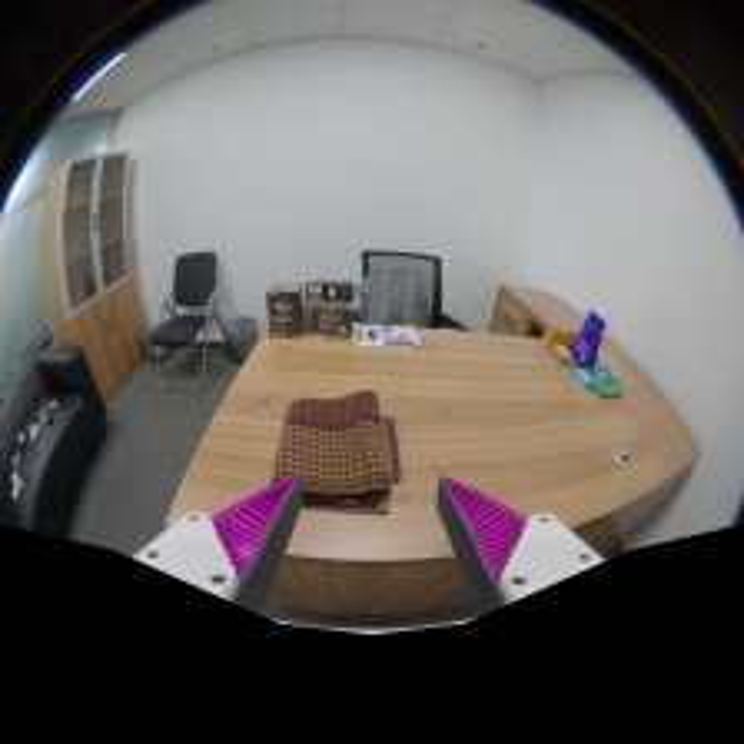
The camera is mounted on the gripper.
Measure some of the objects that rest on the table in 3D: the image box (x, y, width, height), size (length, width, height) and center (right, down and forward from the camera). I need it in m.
brown checkered cloth: [272, 392, 130, 123], [0.197, 0.191, 0.062], [-0.052, 0.124, 0.465] m

